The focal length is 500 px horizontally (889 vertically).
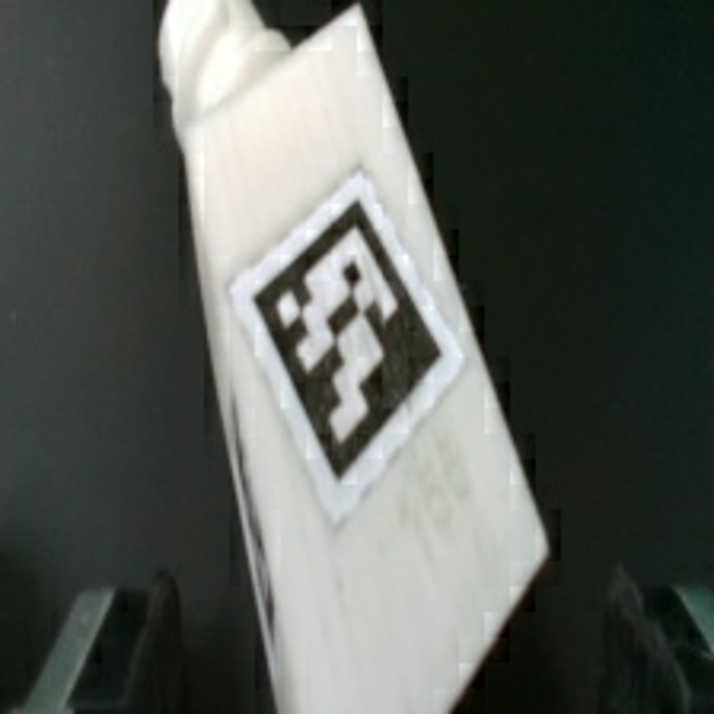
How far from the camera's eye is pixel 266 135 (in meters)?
0.079

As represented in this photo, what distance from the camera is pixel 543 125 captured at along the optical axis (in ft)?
0.464

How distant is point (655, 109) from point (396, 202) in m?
0.113

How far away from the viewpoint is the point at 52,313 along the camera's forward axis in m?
0.101

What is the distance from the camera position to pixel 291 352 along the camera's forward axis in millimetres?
69

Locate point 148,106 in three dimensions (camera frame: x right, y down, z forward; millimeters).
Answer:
(-51, -33, 120)

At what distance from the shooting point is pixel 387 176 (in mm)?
81

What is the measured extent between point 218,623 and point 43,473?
36mm

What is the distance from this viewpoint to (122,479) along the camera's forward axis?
94mm

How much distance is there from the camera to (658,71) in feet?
0.519

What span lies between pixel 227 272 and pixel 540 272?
84 millimetres

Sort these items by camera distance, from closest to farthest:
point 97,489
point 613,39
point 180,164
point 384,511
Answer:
point 384,511 < point 97,489 < point 180,164 < point 613,39

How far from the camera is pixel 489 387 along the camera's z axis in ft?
0.237

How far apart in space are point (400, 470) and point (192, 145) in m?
0.042

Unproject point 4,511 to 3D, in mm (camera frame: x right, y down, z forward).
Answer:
(-63, 16, 89)

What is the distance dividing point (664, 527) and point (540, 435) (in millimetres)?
29

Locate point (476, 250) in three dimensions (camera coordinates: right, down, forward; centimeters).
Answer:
(2.8, -1.4, 12.4)

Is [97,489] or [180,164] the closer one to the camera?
[97,489]

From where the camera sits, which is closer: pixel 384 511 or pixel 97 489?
pixel 384 511

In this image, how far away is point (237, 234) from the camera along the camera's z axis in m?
0.073

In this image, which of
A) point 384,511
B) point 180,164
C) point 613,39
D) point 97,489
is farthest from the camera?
point 613,39

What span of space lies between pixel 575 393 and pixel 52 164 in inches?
4.76

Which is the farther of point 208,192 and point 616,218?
point 616,218
